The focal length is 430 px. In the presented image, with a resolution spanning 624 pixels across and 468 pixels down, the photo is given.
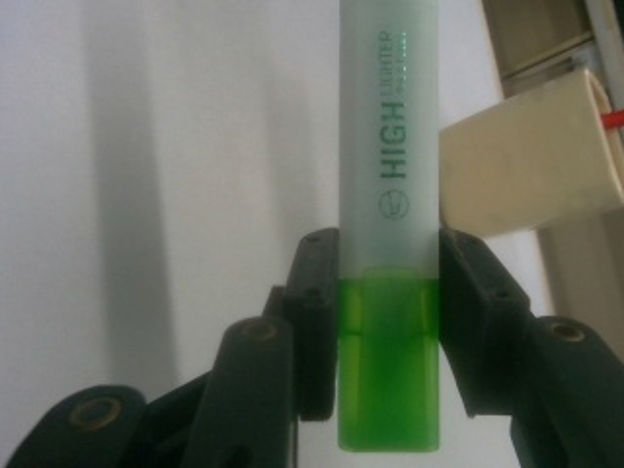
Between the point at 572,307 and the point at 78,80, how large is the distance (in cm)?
177.8

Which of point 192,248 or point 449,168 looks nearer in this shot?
point 192,248

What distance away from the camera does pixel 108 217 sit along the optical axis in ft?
0.461

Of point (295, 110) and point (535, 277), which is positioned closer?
point (295, 110)

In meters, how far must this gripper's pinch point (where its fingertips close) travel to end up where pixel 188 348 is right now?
0.078

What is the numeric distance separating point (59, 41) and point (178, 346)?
0.345 feet

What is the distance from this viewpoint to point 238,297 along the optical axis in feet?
0.548

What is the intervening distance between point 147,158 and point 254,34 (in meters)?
0.093

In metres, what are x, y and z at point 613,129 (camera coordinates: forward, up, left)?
(0.276, 0.073, -0.210)

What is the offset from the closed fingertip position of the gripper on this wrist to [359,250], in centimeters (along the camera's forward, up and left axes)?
(-2.9, 0.3, 1.0)

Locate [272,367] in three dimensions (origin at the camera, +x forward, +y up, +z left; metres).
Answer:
(0.058, -0.018, 0.005)

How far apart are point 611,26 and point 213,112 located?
141.9cm

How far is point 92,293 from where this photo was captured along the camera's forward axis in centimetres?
13.2

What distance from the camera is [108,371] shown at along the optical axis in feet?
0.426

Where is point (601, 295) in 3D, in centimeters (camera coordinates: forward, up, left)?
(143.7, -22.3, -104.7)

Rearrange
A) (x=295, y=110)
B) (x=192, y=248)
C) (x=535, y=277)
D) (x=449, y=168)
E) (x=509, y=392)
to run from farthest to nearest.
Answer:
1. (x=535, y=277)
2. (x=449, y=168)
3. (x=295, y=110)
4. (x=192, y=248)
5. (x=509, y=392)

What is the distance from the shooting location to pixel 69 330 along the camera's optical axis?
0.126m

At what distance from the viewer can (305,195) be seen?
0.206 m

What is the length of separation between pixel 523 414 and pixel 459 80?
0.390 m

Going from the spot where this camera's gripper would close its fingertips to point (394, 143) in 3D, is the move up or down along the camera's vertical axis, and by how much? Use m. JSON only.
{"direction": "up", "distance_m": 0.024}

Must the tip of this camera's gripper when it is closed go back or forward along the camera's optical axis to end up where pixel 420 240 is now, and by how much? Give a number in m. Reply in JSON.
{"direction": "back", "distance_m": 0.030}

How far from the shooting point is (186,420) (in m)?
0.064

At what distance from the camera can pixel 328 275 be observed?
0.249ft

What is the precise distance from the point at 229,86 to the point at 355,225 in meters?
0.131

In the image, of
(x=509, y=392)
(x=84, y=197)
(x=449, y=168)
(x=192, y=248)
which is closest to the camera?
(x=509, y=392)

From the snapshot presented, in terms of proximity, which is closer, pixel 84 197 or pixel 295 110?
pixel 84 197

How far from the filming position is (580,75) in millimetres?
228
